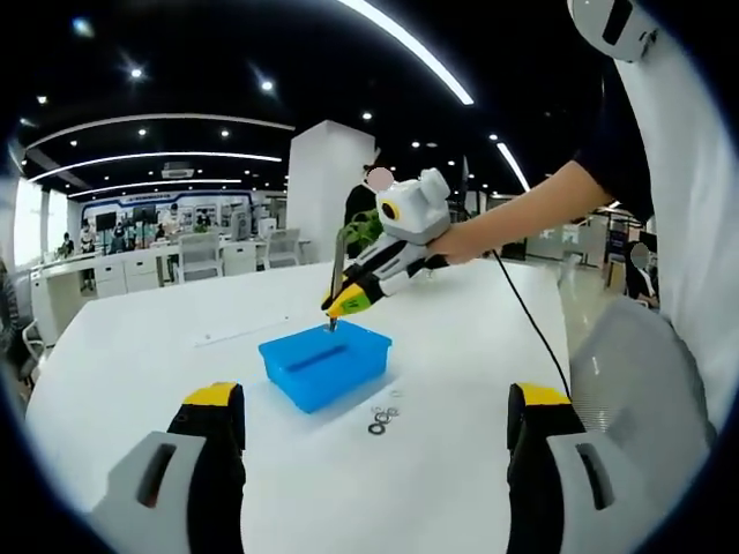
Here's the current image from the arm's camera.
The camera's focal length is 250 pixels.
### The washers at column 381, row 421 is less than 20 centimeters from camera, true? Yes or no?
no

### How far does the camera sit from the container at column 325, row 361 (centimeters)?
37.6

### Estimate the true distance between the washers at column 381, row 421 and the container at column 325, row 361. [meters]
0.157

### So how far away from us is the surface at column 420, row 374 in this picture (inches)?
13.8

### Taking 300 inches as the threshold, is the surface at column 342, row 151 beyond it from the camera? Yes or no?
no

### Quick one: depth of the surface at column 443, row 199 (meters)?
0.254

